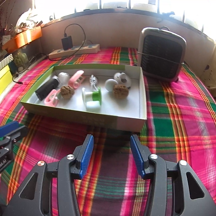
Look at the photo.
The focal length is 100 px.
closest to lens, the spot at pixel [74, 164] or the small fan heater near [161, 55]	spot at pixel [74, 164]
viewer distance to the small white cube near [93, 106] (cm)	18.5
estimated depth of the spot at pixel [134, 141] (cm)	10.1
